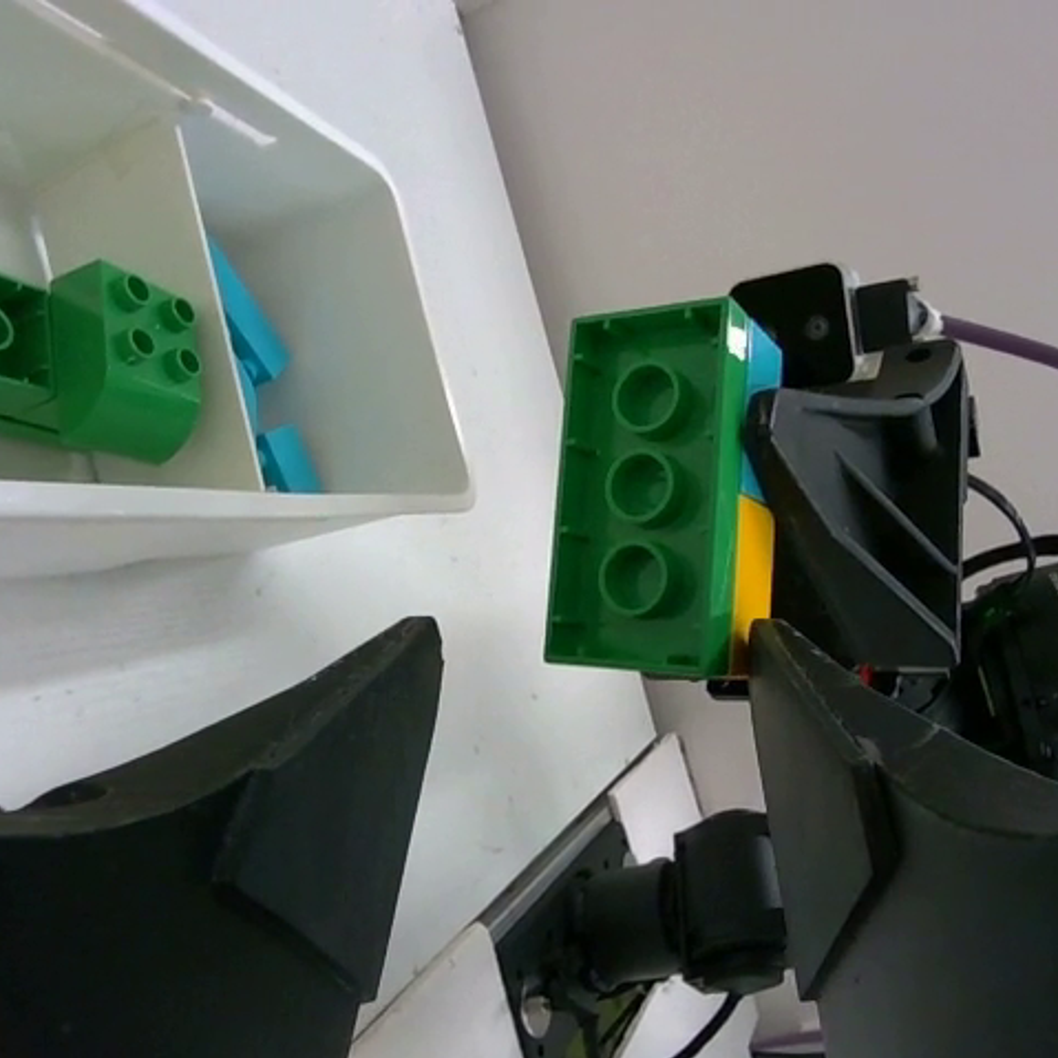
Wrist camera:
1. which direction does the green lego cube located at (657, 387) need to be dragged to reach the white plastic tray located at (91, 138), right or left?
left
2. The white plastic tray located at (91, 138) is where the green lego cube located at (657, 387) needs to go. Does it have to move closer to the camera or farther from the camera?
farther
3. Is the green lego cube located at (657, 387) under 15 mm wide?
no
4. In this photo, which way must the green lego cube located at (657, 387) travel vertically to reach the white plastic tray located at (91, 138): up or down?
up
